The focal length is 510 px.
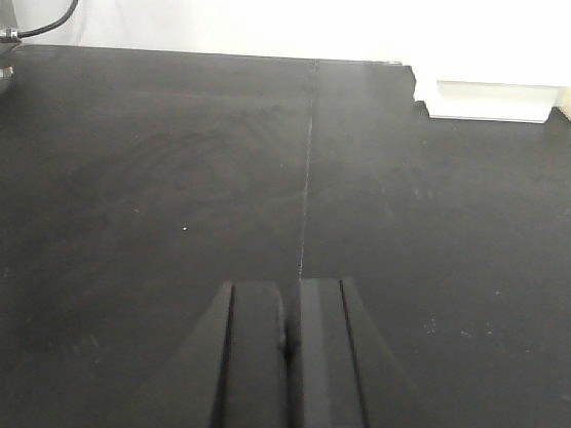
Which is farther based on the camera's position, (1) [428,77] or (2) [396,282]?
(1) [428,77]

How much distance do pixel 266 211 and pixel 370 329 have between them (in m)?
0.327

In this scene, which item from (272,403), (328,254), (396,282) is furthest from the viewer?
(328,254)

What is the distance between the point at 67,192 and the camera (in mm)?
436

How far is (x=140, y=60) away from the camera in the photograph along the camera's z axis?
727 millimetres

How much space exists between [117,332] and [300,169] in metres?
0.231

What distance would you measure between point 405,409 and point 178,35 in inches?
30.69

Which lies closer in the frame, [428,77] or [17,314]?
[17,314]

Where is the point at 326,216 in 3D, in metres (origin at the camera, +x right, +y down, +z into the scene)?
(0.033, 0.002, 0.414)

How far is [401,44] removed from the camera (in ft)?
2.448

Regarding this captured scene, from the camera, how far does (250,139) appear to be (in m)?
0.526

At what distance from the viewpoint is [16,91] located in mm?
619

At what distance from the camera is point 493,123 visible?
0.574 m

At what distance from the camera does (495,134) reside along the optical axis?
54.8 cm

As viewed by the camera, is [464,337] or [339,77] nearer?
[464,337]

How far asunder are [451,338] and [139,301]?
19.7 cm

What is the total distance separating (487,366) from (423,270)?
83 millimetres

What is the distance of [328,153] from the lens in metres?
0.503

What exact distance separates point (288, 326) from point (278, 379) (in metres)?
0.015

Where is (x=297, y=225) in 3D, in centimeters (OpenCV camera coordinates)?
(1.0, 0.9, 40.4)

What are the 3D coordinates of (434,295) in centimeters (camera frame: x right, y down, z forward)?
(10.0, 5.4, 34.3)

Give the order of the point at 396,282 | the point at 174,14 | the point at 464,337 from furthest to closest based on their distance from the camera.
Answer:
the point at 174,14 → the point at 396,282 → the point at 464,337

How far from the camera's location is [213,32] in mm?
761
